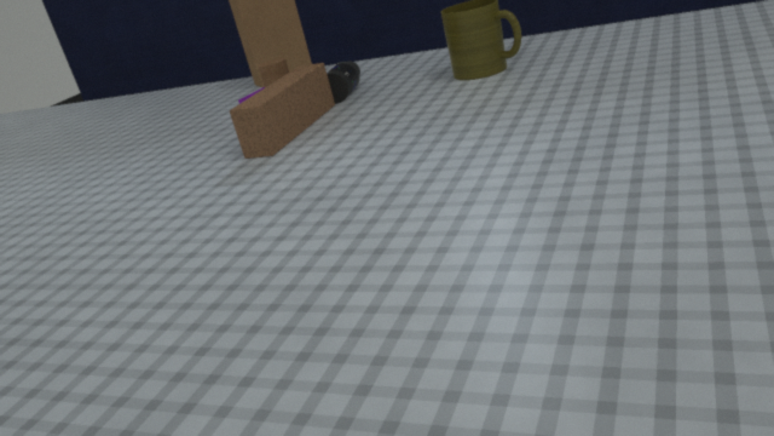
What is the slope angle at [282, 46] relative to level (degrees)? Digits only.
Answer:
90
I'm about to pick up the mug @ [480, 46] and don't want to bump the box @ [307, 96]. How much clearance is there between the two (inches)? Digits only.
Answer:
7
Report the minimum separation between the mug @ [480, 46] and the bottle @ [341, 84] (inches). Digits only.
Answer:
5
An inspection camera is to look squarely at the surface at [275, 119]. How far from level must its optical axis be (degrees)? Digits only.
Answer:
0
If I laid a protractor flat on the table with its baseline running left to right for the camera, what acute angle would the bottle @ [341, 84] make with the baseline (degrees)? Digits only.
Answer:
77
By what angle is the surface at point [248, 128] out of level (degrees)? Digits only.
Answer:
90
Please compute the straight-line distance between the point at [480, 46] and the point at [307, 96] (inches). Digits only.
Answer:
9
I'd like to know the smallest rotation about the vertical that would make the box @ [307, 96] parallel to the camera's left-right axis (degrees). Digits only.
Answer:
70
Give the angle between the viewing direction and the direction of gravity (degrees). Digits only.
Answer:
66
